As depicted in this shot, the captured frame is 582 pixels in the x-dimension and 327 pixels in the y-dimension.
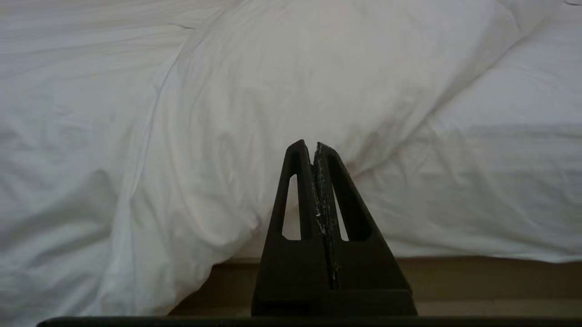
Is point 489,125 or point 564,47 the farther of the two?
point 564,47

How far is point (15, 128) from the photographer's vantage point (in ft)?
1.230

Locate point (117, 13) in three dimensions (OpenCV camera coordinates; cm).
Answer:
(-46.1, -40.1, 77.0)

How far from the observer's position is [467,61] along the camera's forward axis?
1.176 ft

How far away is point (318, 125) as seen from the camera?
32.2cm

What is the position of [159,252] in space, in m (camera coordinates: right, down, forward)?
(-0.148, 0.100, 0.329)

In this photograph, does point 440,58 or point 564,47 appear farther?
point 564,47

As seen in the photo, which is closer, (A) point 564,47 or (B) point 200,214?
(B) point 200,214

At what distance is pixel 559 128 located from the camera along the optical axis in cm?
35.8

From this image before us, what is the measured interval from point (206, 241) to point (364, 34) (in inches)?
12.50

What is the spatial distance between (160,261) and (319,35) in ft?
1.092

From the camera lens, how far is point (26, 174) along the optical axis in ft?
1.204

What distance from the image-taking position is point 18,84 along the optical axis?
403 millimetres

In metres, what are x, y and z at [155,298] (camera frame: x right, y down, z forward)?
(-0.159, 0.158, 0.340)

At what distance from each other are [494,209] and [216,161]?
1.263 feet

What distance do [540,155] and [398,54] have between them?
225 millimetres

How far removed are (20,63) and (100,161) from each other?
0.241 metres

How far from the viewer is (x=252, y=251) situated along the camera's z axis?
45.0 cm

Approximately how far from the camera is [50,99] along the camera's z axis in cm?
38.9

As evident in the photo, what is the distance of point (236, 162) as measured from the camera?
326mm

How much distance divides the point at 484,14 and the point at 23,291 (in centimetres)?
71.0
